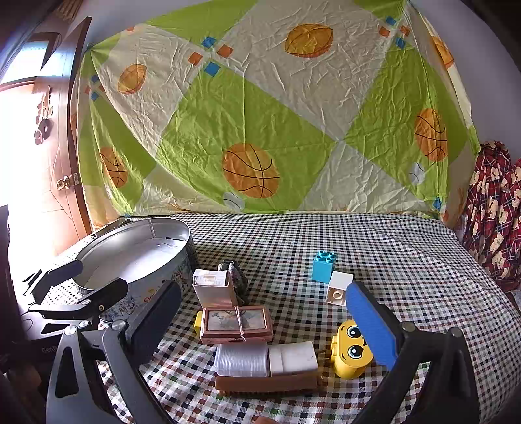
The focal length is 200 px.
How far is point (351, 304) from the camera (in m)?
0.100
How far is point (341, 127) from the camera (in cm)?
44.5
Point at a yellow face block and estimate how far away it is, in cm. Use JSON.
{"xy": [351, 355], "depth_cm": 14.6}
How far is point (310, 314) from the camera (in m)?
0.245
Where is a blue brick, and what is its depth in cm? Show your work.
Pixel: (324, 261)
Edge pixels: (320, 281), (326, 251)
Size in pixels = √((326 − 320)² + (281 − 251)²) = 31 px
Real size ≈ 4.9 cm
Distance from the camera = focal length × real size / size in pixels = 200 × 4.9 / 31 = 31.6 cm
